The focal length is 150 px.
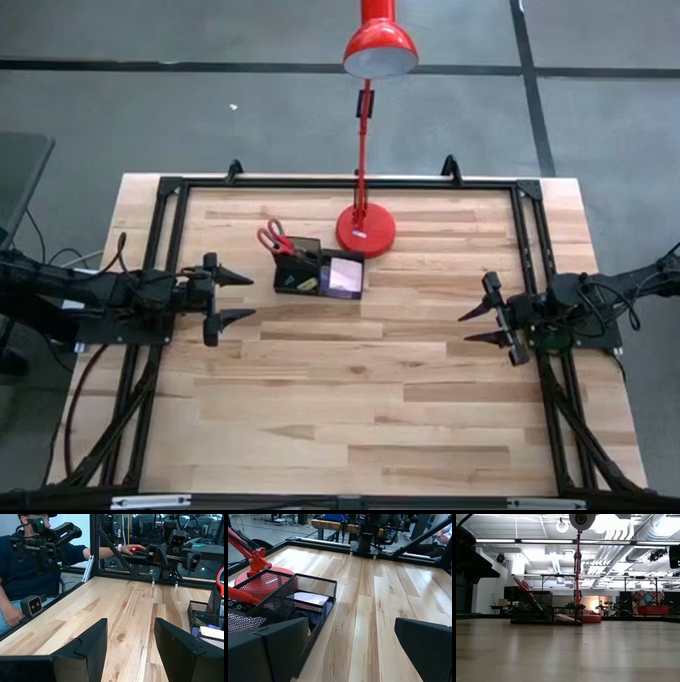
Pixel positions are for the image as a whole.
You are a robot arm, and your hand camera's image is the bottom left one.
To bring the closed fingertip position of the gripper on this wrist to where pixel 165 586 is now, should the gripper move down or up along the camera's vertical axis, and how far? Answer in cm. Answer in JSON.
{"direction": "up", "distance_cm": 7.5}

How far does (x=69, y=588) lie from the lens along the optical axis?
2.210ft

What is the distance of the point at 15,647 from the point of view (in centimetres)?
32.9

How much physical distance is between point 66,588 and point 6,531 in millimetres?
1646

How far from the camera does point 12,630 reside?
380mm

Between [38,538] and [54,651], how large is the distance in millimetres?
362

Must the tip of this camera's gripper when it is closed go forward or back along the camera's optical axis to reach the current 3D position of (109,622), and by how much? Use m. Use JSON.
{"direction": "forward", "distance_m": 0.315}

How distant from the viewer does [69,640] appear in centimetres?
35.4

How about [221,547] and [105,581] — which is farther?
[221,547]

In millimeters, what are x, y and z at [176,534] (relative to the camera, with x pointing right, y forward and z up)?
(224, 514, 221)

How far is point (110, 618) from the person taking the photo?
441mm

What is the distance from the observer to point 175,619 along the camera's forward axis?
1.456ft

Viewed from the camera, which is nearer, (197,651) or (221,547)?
(197,651)

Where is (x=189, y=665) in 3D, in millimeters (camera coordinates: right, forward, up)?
(33, 61, -28)

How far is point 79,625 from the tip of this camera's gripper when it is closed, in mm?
318

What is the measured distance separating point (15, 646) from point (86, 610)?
20.7 centimetres

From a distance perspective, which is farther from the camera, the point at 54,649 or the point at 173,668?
the point at 54,649

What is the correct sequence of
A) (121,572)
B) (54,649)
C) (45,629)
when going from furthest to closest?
(121,572)
(45,629)
(54,649)

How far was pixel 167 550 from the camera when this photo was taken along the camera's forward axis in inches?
22.09

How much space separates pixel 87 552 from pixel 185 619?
22.81 inches

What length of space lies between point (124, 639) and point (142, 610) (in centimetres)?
15.9

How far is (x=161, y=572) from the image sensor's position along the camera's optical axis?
0.722 m

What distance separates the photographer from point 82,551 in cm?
81.4

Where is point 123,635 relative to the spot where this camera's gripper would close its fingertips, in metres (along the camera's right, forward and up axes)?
(0.012, 0.264, -0.074)

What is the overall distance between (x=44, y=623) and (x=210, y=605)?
48.4 cm

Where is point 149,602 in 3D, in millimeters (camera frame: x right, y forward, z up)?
(137, 543, -16)

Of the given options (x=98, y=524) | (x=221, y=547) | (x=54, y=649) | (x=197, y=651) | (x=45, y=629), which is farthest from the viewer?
(x=221, y=547)
